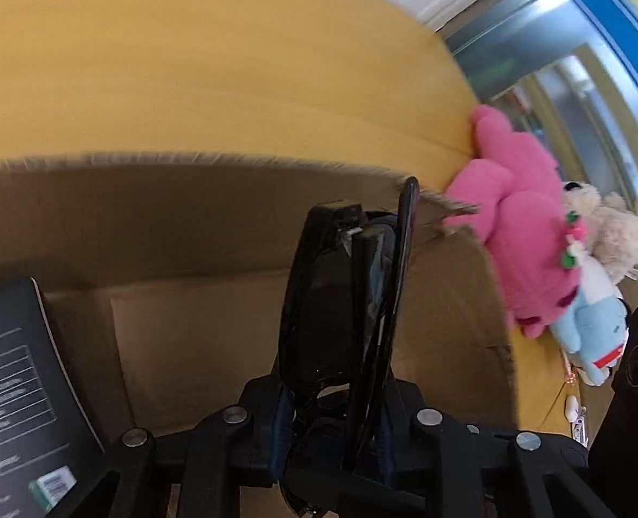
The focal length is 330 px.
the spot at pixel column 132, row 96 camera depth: 16.7 centimeters
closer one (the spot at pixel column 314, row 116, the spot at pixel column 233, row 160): The spot at pixel column 233, row 160
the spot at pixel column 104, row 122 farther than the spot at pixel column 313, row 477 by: 5.6 centimeters
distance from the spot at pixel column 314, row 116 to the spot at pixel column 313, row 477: 25.0 centimeters
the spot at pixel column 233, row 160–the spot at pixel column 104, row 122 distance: 12.3 centimeters
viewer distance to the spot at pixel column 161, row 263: 13.3 centimeters
